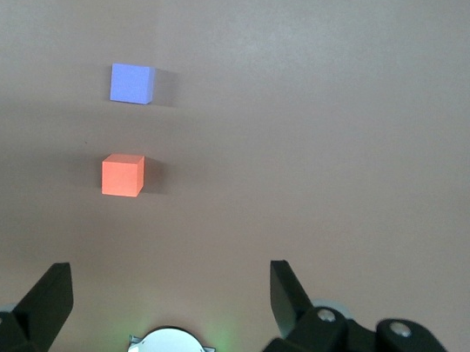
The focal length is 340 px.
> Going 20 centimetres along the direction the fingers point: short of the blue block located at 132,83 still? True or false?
True
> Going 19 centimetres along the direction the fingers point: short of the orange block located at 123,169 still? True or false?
True
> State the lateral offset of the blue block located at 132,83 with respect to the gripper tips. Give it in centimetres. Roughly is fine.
Left by 8 centimetres
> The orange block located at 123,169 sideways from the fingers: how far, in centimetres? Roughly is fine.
Left by 11 centimetres
